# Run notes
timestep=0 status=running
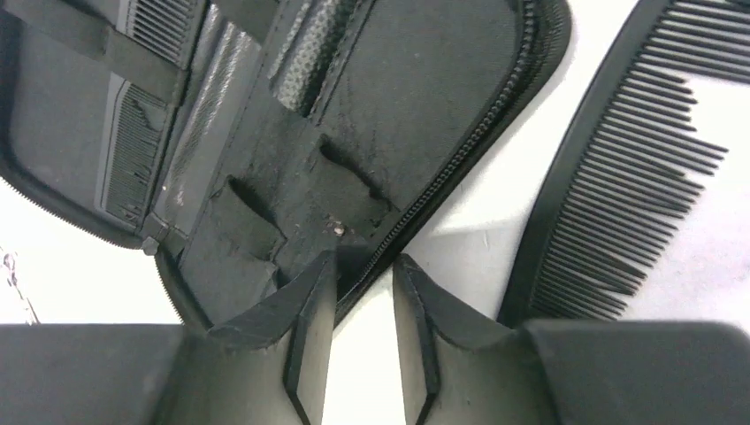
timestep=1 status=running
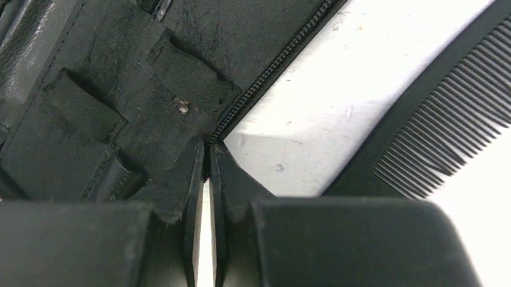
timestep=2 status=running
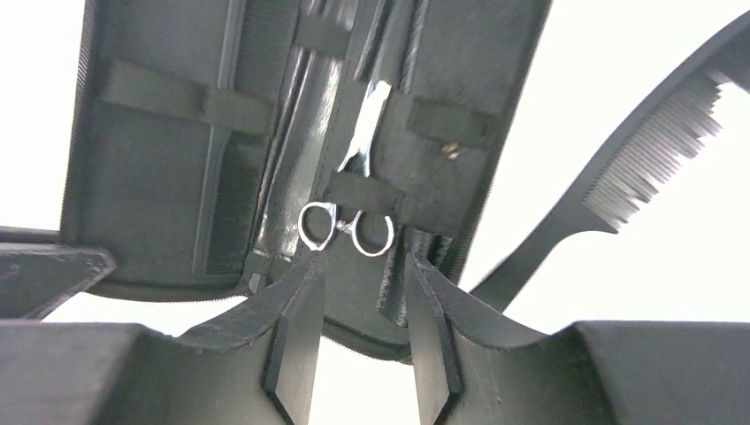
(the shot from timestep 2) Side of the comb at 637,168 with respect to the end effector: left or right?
right
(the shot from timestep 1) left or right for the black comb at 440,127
right
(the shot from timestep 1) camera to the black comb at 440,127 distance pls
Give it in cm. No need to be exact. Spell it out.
thirteen centimetres
